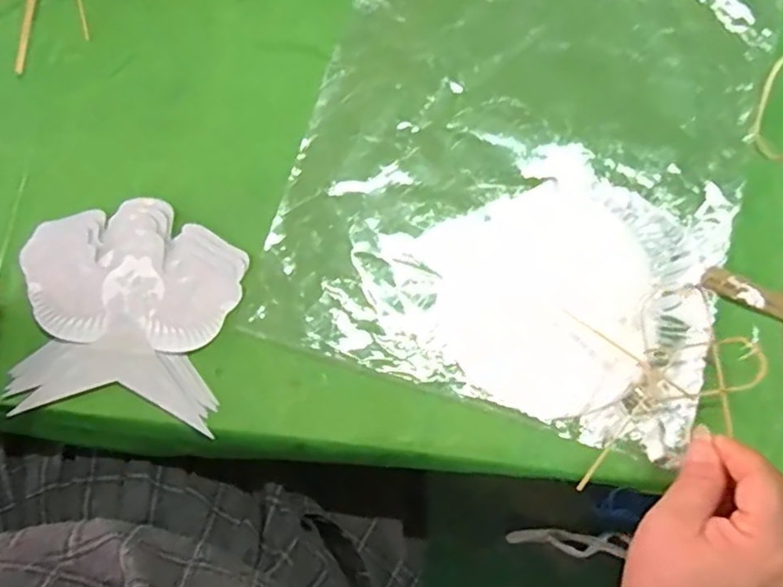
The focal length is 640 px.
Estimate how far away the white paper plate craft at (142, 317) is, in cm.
41.1
